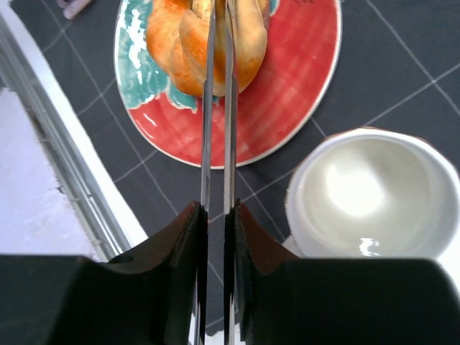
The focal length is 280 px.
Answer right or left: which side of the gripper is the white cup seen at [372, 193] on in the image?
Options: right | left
right
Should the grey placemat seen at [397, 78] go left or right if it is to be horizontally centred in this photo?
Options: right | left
left
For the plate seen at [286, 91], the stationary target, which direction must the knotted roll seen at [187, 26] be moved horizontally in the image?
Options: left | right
right
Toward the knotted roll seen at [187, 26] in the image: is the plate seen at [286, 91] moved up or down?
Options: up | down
up
